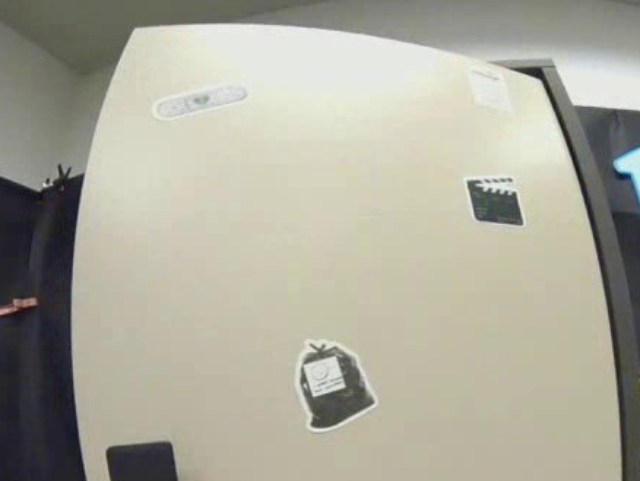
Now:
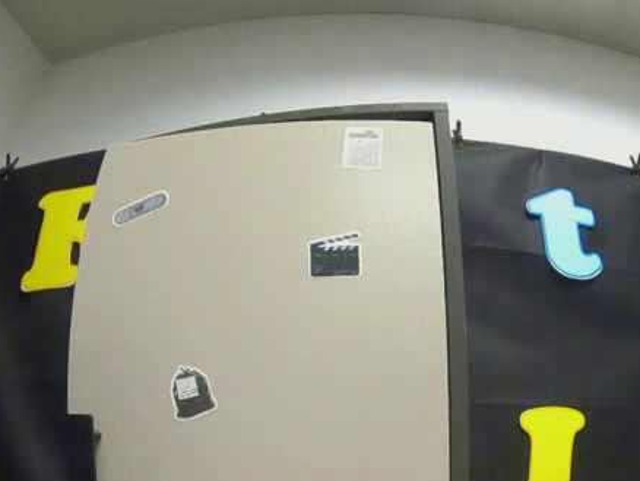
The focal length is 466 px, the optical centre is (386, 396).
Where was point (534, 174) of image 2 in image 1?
[614, 134]
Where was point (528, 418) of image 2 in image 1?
out of view
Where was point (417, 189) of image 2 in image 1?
[548, 142]
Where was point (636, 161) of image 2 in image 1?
out of view
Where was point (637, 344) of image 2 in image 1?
out of view
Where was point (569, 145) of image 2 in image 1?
out of view
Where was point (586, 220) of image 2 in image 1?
out of view
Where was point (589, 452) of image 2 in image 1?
out of view
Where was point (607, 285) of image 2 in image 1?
out of view
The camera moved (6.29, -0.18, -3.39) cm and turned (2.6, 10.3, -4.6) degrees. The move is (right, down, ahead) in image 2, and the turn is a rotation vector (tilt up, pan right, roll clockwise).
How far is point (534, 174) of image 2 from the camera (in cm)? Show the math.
Same point in image 1: (614, 134)
Lens distortion: too large to triangulate
Depth by eye ~ 95.1 cm
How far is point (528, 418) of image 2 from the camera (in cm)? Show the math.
Same point in image 1: out of view, so can't triangulate
Depth by eye ~ 91.7 cm
